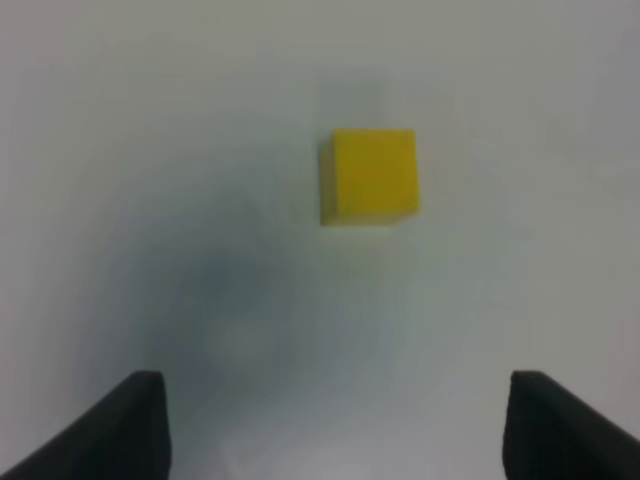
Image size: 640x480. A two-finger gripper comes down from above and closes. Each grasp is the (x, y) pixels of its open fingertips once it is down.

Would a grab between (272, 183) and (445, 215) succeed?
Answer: Yes

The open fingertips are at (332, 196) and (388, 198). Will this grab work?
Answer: No

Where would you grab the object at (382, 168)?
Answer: [[278, 185], [439, 191]]

